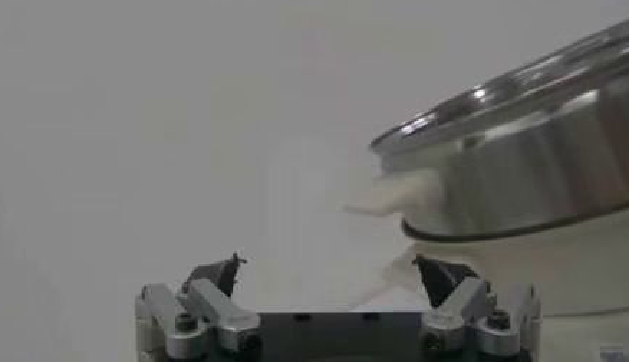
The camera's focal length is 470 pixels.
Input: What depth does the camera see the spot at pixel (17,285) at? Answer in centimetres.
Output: About 58 centimetres
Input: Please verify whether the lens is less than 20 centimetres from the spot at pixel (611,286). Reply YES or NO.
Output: NO
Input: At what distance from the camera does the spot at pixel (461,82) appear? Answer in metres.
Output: About 0.68 metres
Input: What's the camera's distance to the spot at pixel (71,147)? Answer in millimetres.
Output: About 578 millimetres
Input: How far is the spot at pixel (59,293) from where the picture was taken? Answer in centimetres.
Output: About 60 centimetres
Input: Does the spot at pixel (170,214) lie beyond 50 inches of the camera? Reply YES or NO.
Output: NO
